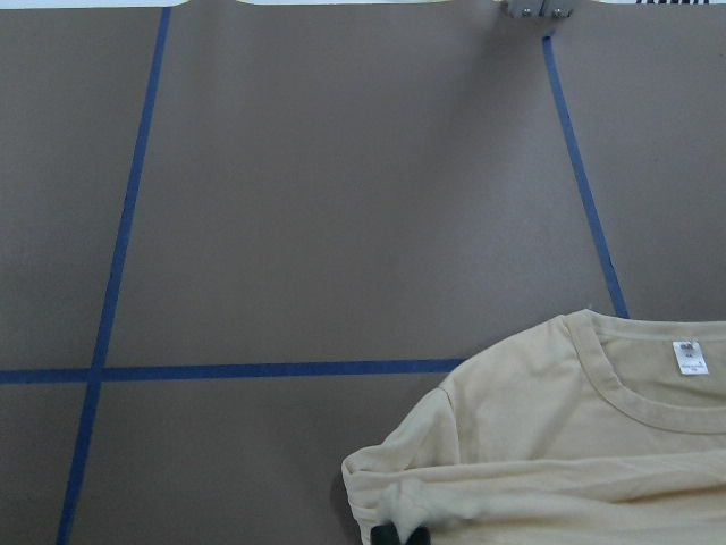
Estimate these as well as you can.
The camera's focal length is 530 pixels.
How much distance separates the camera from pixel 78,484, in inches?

About 13.9 inches.

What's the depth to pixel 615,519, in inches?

About 13.2 inches.

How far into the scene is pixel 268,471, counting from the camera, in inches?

About 14.1 inches.

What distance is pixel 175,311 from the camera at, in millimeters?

About 409 millimeters.

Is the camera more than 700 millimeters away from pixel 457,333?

No.

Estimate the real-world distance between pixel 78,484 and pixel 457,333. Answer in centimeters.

About 28.5 centimeters.

